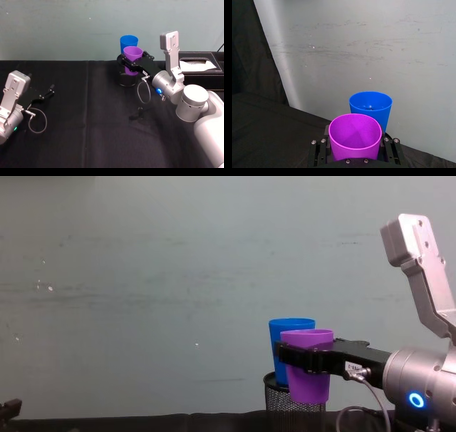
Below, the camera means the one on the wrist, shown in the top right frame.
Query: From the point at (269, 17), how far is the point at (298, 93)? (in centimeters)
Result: 50.1 centimeters
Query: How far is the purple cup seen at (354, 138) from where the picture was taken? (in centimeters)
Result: 15.9 centimeters
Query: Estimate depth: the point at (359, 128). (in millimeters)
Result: 156 millimeters
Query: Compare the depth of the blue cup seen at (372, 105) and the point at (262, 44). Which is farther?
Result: the point at (262, 44)
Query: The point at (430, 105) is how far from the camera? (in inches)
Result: 21.8 inches
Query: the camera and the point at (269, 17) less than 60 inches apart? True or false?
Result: true
